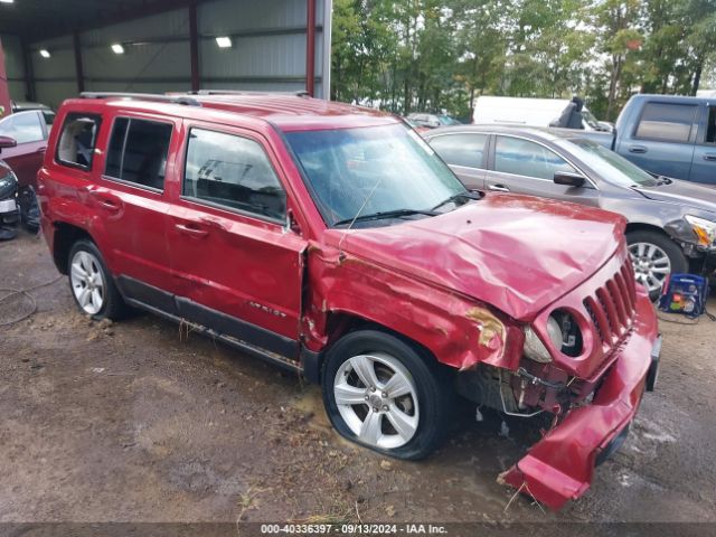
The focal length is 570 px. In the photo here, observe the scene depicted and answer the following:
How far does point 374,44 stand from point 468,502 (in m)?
26.4

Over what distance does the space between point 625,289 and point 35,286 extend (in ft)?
18.3

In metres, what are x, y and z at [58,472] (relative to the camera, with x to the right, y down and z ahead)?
(-1.62, 1.10, 3.08)

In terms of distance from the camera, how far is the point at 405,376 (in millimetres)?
2955

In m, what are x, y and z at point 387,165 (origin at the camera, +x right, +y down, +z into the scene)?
(0.20, -0.68, 3.76)

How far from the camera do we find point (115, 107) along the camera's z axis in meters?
4.36

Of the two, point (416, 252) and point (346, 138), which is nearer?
point (416, 252)

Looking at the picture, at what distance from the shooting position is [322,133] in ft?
11.8

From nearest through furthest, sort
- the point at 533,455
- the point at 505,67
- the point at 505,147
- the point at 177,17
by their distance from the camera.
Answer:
the point at 533,455 < the point at 505,147 < the point at 177,17 < the point at 505,67

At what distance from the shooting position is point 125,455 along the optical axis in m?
3.22

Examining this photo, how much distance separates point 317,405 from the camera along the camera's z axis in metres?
3.75

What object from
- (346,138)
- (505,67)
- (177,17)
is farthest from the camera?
(505,67)

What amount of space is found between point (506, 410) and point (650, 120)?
678 cm

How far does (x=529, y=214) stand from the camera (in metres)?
3.63

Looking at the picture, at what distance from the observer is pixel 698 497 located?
300 cm

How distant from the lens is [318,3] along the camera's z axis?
13.2 metres

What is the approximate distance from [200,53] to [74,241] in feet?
44.2

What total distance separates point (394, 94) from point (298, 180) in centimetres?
2979

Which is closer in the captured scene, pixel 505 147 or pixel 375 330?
pixel 375 330

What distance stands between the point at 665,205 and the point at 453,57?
994 inches

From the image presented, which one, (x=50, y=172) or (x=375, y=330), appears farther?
(x=50, y=172)

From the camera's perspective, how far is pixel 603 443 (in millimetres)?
2512

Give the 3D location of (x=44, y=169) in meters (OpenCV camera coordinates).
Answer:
(-2.70, -0.85, 4.91)
